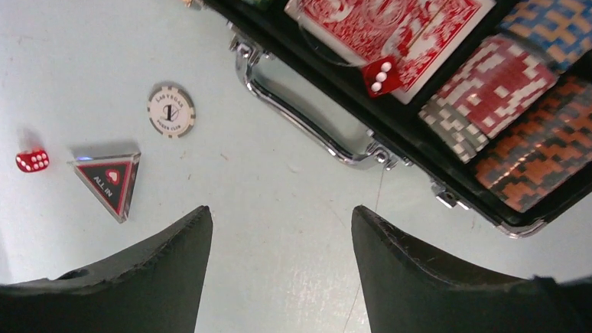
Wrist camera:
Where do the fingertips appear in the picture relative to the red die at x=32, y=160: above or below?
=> below
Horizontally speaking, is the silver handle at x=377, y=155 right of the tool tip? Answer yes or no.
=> yes
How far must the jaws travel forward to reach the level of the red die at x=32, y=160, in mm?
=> ~112 millimeters
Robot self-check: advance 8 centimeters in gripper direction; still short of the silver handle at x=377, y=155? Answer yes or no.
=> no
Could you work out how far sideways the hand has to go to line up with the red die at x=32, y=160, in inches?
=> left: 8.7 inches
